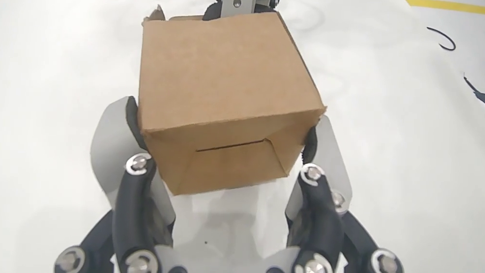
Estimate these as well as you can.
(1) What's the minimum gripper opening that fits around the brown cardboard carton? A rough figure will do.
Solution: ~82 millimeters
